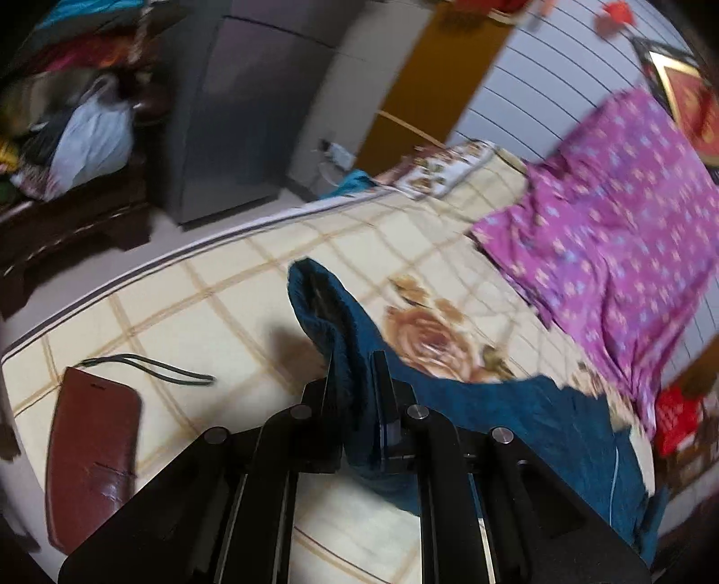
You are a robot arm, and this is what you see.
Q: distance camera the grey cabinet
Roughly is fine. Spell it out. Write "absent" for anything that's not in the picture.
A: Seventy-five centimetres.
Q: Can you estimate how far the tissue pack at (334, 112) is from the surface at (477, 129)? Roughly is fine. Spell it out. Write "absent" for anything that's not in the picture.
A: absent
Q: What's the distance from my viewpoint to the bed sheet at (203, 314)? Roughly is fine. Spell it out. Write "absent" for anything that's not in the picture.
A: Twenty-four centimetres.
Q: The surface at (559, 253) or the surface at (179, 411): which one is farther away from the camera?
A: The surface at (559, 253).
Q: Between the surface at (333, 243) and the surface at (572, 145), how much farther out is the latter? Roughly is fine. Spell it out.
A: Twenty-three centimetres.
